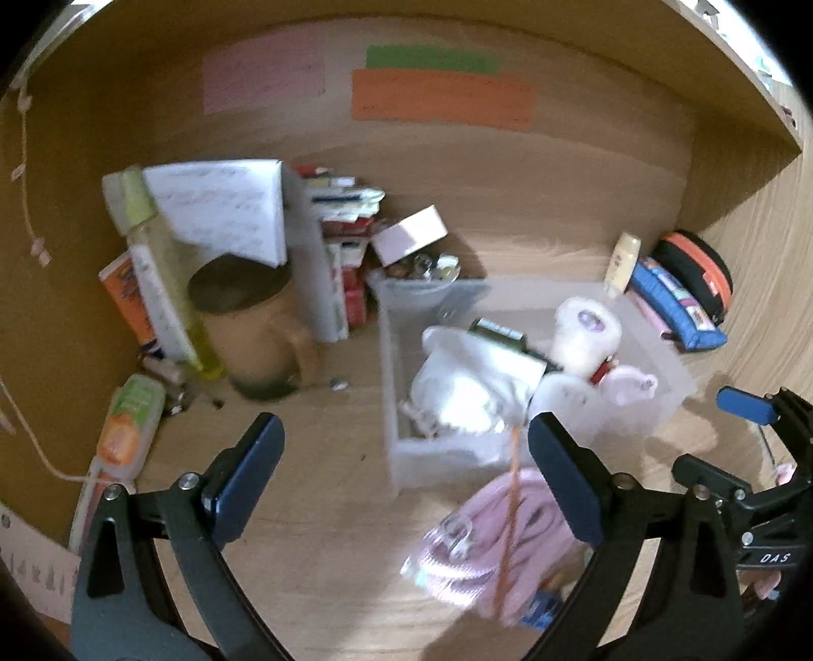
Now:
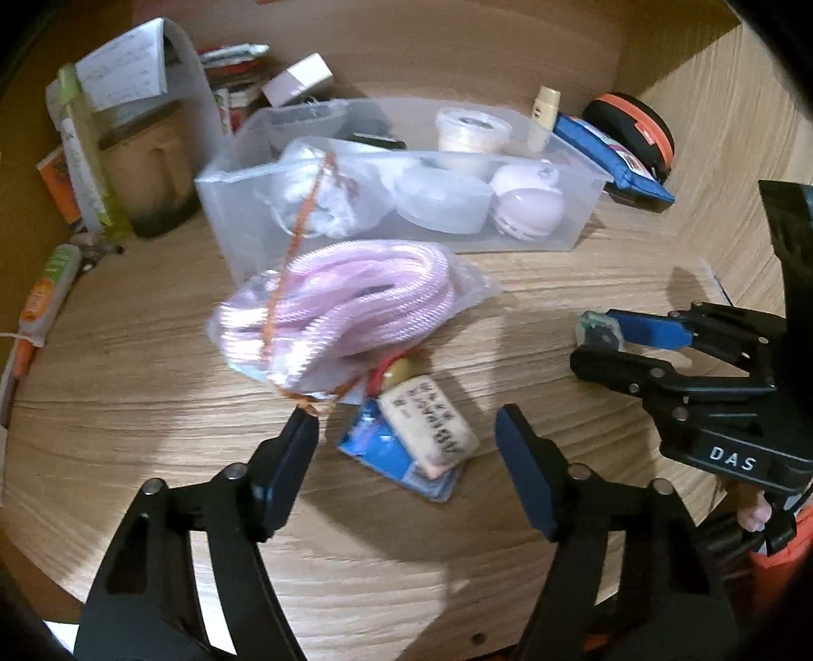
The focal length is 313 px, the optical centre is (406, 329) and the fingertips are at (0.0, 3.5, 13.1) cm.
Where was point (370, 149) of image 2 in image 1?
[502, 354]
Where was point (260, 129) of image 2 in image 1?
[389, 313]
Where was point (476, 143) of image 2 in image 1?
[593, 348]
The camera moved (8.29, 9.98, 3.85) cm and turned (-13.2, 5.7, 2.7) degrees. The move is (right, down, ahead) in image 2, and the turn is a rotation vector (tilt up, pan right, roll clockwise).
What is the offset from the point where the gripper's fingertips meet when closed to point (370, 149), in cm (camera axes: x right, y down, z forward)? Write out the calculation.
Same point in image 1: (502, 354)
Lens distortion: too large to triangulate
Estimated depth ≈ 21.6 cm
Right of the camera ≈ -2.9 cm
Down from the camera ≈ -14.1 cm
From the fingertips = (right, down, depth) - fingertips = (-2.9, -14.1, 21.6) - (0.0, 3.5, 13.1) = (-2.9, -17.6, 8.5) cm
Is that point where the fingertips would close? no
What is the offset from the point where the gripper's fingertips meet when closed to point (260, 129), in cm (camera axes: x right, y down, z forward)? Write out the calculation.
Same point in image 1: (389, 313)
Lens distortion: too large to triangulate
Estimated depth ≈ 20.4 cm
Right of the camera ≈ -12.4 cm
Down from the camera ≈ -16.9 cm
From the fingertips = (right, down, depth) - fingertips = (-12.4, -16.9, 20.4) - (0.0, 3.5, 13.1) = (-12.4, -20.4, 7.3) cm
Is that point where the fingertips would close? no
